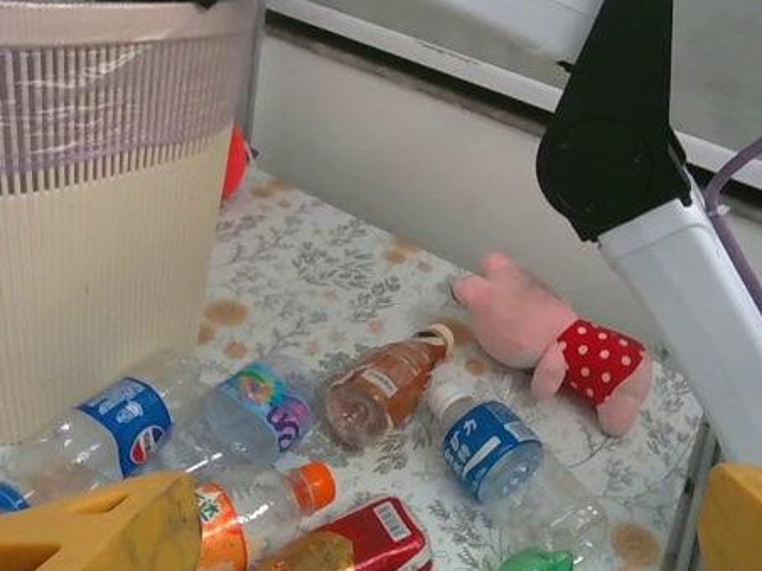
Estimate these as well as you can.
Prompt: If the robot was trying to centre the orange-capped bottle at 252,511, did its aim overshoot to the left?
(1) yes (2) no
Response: (2)

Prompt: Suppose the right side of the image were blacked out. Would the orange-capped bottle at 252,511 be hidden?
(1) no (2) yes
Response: (1)

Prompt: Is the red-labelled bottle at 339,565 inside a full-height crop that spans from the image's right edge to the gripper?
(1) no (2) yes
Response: (1)

